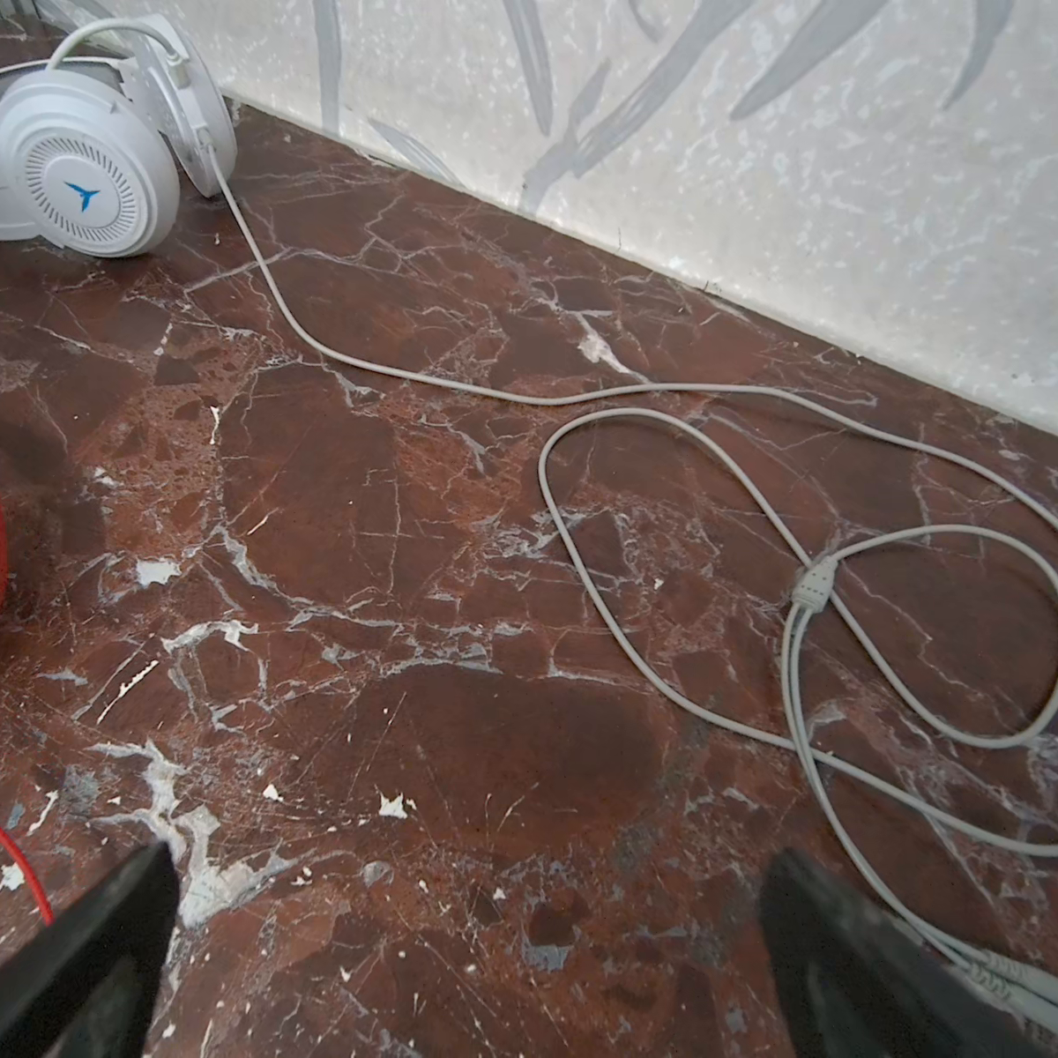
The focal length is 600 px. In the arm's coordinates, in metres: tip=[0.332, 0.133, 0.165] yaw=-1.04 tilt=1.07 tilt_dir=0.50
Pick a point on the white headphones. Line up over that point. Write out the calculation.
White headphones: pixel (45, 145)
Spot straight below the gripper: (430, 930)
Offset right in the picture ≈ -0.225 m
Offset up in the picture ≈ 0.351 m
Picture right, in the arm's axes = (cos(yaw), sin(yaw)) = (cos(-1.04), sin(-1.04)) = (0.506, -0.862)
Picture up, in the arm's axes = (-sin(yaw), cos(yaw)) = (0.862, 0.506)
Move = offset right * picture right + offset up * picture up = -0.225 * (0.506, -0.862) + 0.351 * (0.862, 0.506) = (0.189, 0.372) m
Target = tip + move = (0.332, 0.133) + (0.189, 0.372) = (0.521, 0.505) m
Length of the move = sqrt(0.189^2 + 0.372^2) = 0.417 m
Lined up before moving (within 0.02 m)? 0.417 >= 0.02, so no
